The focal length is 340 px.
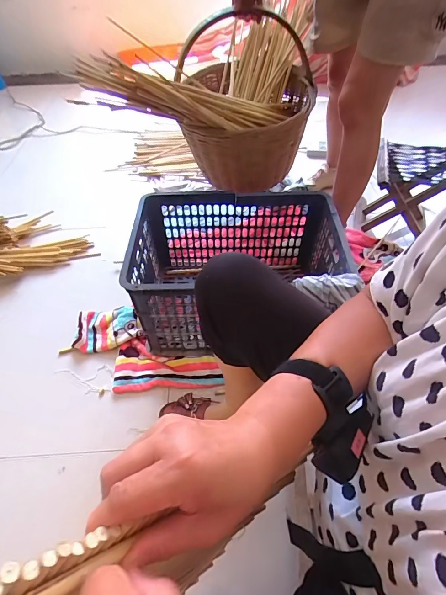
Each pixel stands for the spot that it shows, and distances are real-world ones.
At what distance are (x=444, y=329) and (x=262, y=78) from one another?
1591 millimetres

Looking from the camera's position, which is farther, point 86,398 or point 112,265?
point 112,265

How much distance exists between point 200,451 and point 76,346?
793mm

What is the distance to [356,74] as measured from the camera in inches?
30.46

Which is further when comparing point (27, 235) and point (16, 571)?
point (27, 235)

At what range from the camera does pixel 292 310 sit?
1.580ft

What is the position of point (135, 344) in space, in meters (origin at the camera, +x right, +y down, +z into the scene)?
(-0.232, 0.124, 0.894)

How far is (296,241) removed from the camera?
39.49 inches

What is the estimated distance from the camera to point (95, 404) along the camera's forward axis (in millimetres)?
820

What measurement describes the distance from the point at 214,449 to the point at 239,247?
0.85m

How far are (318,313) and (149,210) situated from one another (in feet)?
1.86

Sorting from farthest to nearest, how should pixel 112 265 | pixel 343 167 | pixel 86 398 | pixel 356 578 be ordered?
pixel 112 265 > pixel 343 167 > pixel 86 398 > pixel 356 578

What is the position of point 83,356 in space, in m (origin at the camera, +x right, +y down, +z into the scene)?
(-0.369, 0.157, 0.896)

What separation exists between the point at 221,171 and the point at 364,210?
1.814 feet

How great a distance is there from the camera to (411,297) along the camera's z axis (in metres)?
0.29

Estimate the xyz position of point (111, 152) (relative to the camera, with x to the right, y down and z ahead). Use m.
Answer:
(-0.506, -0.657, 1.532)

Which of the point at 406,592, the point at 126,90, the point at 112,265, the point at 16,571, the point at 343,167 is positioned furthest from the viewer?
the point at 112,265

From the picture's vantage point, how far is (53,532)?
641mm

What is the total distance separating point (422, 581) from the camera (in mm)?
221

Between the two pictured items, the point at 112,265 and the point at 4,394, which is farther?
the point at 112,265

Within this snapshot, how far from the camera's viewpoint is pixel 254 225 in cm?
96.2

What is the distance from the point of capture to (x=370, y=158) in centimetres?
101.5

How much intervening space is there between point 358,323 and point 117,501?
248 millimetres
